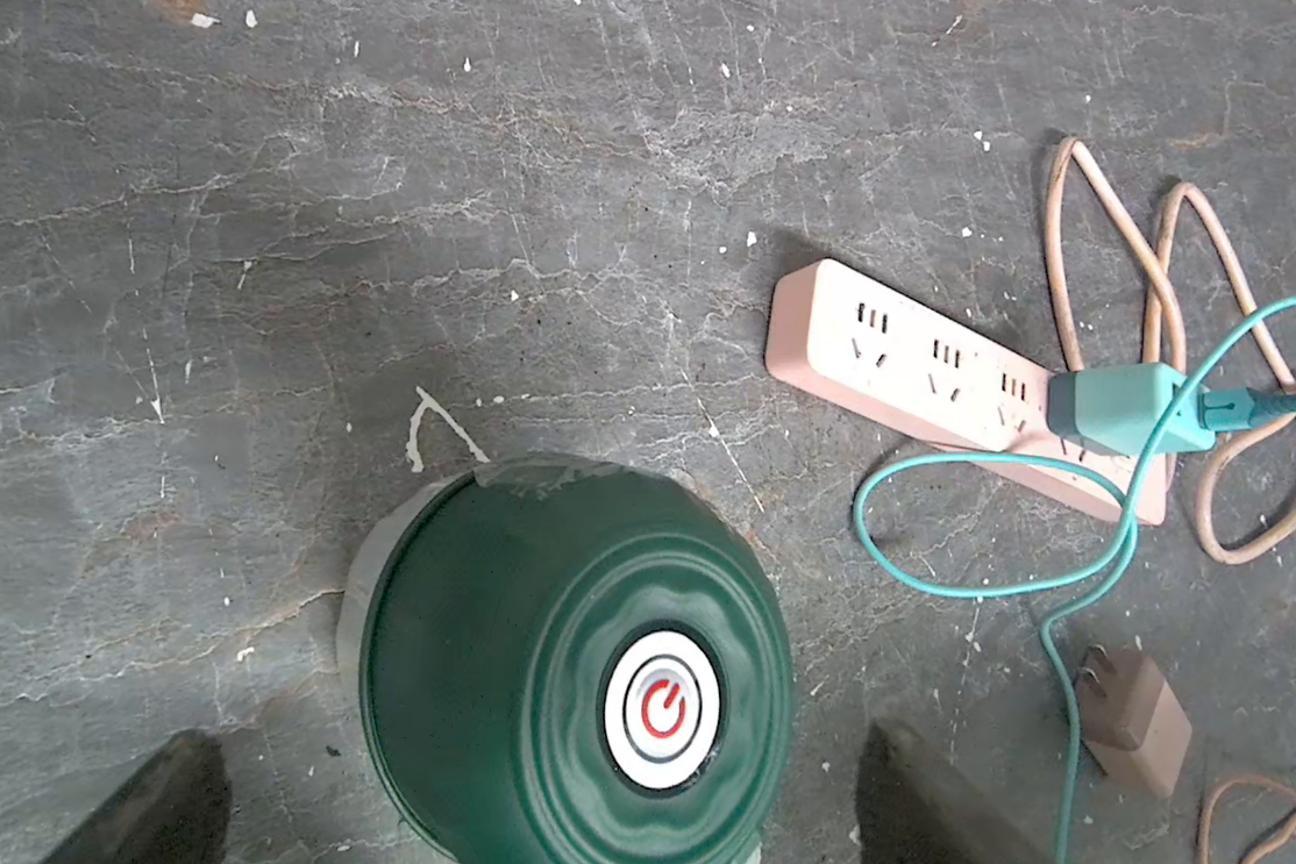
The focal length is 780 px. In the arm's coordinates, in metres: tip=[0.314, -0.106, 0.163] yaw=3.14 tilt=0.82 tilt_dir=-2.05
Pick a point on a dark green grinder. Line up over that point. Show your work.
Dark green grinder: pixel (562, 645)
Going straight down, the gripper lands at: (381, 681)
Offset right in the picture: about 0.022 m
Offset up in the picture: about 0.010 m
Picture right, in the arm's axes = (cos(yaw), sin(yaw)) = (cos(3.14), sin(3.14)) = (-1.000, 0.002)
Picture up, in the arm's axes = (-sin(yaw), cos(yaw)) = (-0.002, -1.000)
Move = offset right * picture right + offset up * picture up = 0.022 * (-1.000, 0.002) + 0.010 * (-0.002, -1.000) = (-0.022, -0.010) m
New position = tip + move = (0.314, -0.106) + (-0.022, -0.010) = (0.292, -0.116) m
Distance to move = sqrt((-0.022)^2 + (-0.010)^2) = 0.024 m
Lined up to begin with (within 0.02 m)? 0.024 >= 0.02, so no
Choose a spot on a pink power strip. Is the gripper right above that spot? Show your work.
Pink power strip: pixel (881, 355)
Going straight down, the gripper lands at: (381, 681)
Offset right in the picture: about 0.206 m
Offset up in the picture: about 0.091 m
Picture right, in the arm's axes = (cos(yaw), sin(yaw)) = (cos(3.14), sin(3.14)) = (-1.000, 0.002)
Picture up, in the arm's axes = (-sin(yaw), cos(yaw)) = (-0.002, -1.000)
Move = offset right * picture right + offset up * picture up = 0.206 * (-1.000, 0.002) + 0.091 * (-0.002, -1.000) = (-0.206, -0.091) m
New position = tip + move = (0.314, -0.106) + (-0.206, -0.091) = (0.108, -0.197) m
Distance to move = sqrt((-0.206)^2 + (-0.091)^2) = 0.225 m
Lined up (within 0.02 m)? 0.225 >= 0.02, so no
